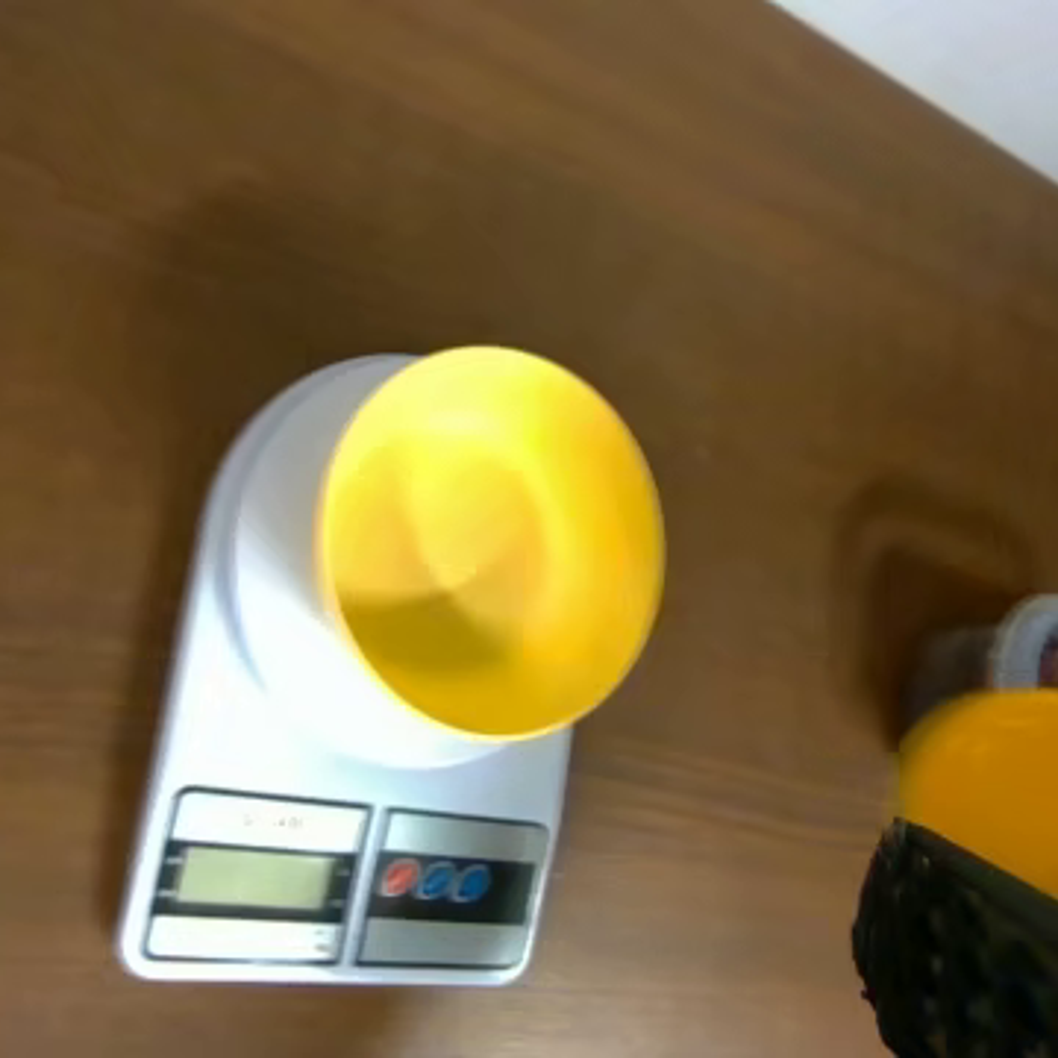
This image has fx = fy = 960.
Operator: is the orange-yellow scoop at (492,527) thinner than 0.3 m across
Robot: yes
